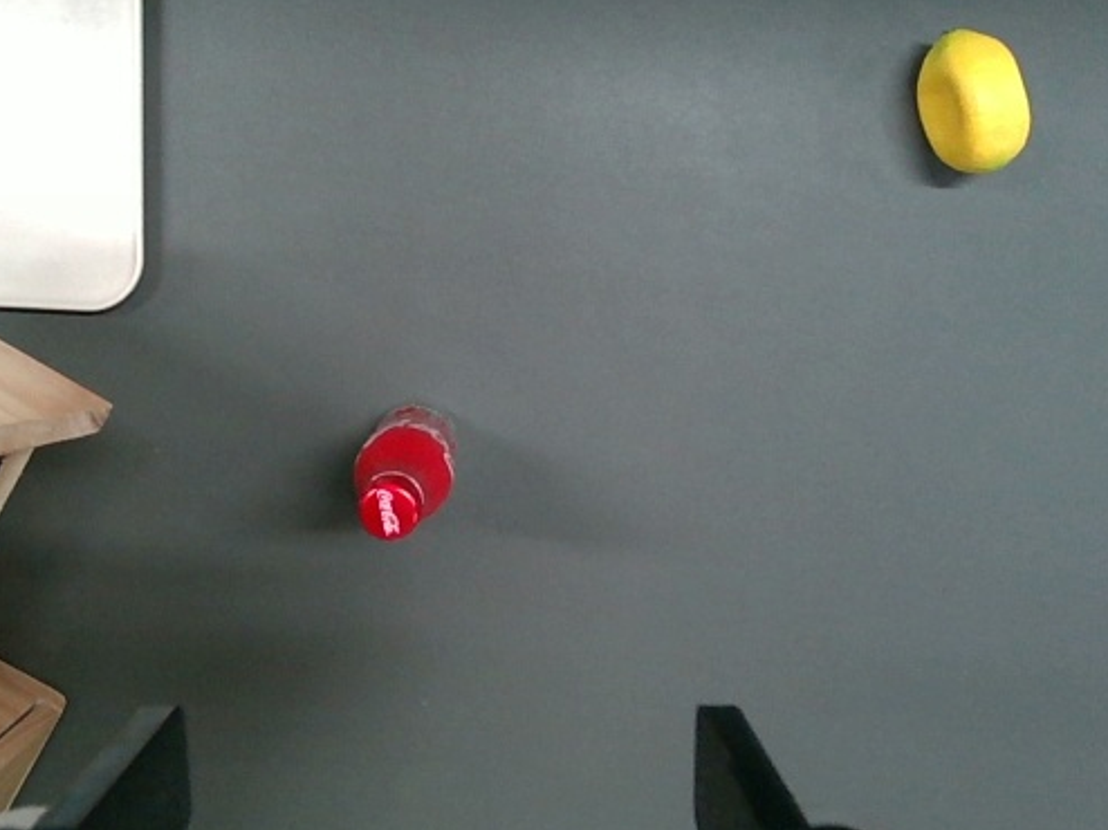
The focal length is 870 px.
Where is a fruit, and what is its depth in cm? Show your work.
Pixel: (976, 117)
Edge pixels: (954, 29), (989, 171)
Size in pixels = sqrt((989 - 954)^2 + (171 - 29)^2) = 146 px
Actual size: about 8.9 cm
Depth = focal length * actual size / size in pixels = 870 * 8.9 / 146 = 53.0 cm
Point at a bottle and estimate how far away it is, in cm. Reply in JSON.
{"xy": [409, 458], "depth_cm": 44.1}
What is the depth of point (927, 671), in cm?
60.8
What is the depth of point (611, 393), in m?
0.57
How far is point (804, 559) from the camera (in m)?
0.59
